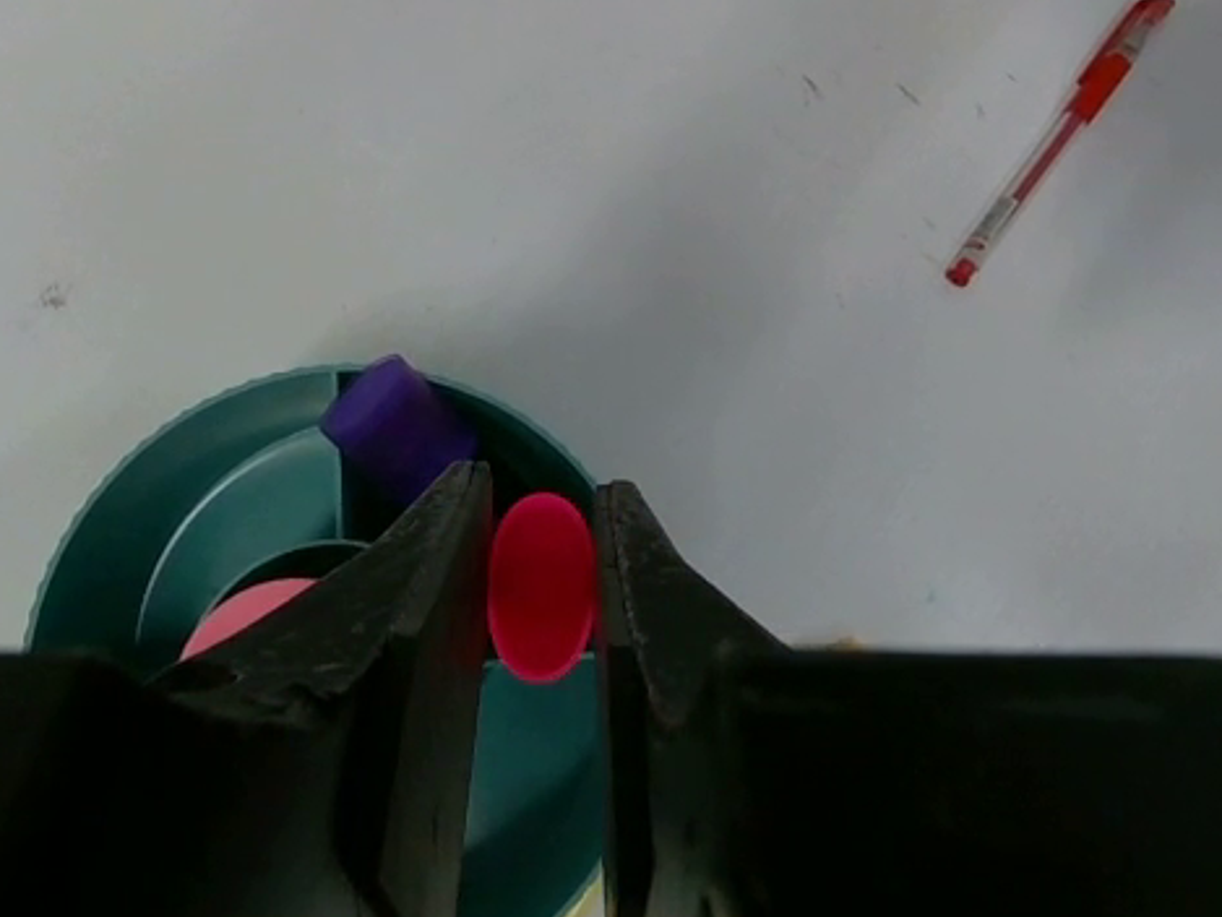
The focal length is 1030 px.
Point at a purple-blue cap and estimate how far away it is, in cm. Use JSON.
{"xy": [389, 420], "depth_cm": 23.5}
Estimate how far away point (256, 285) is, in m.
0.350
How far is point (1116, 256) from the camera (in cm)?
38.1
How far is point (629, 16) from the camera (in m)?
0.381
